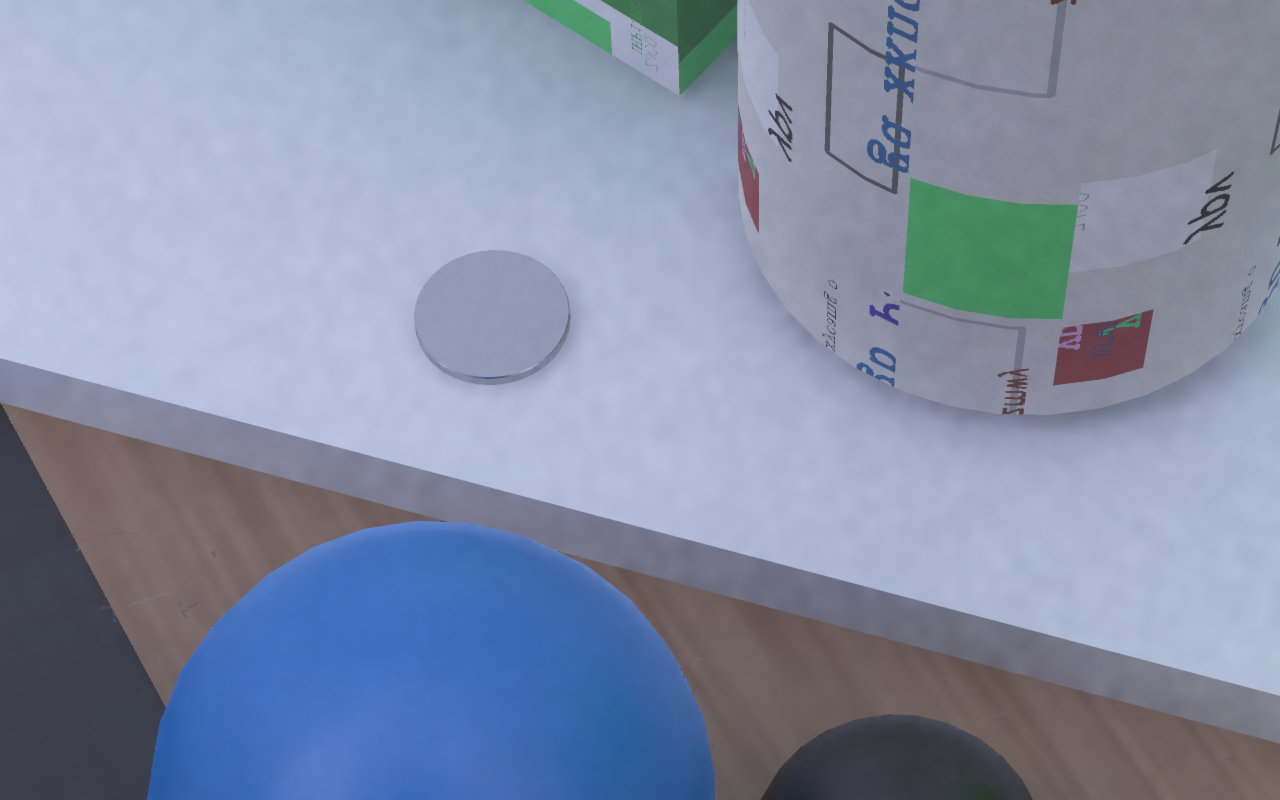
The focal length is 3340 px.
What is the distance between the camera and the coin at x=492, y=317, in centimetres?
The coin at x=492, y=317 sits about 49.4 cm away.
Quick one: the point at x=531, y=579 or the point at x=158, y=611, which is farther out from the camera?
It's the point at x=158, y=611.
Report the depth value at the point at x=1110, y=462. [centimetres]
Around 47.9 cm.
